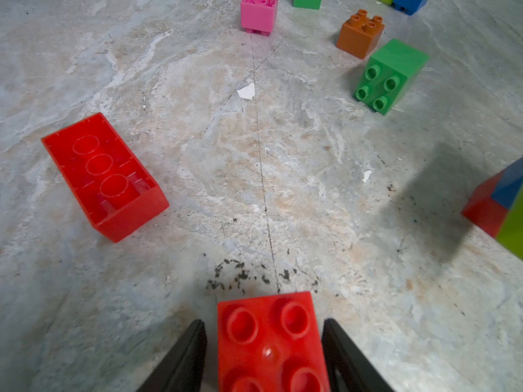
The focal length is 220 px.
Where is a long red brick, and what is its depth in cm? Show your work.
Location: (104, 176)
Endpoints: (75, 123), (138, 227)
Span in the image = √((138 − 75)² + (227 − 123)²) = 122 px
Physical span ≈ 6.6 cm
Depth = focal length × physical span / span in the image = 220 × 6.6 / 122 = 11.9 cm
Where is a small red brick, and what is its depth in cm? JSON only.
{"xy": [270, 342], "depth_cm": 6.7}
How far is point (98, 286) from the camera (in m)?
0.102
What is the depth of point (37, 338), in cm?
9.1
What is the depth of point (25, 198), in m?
0.120
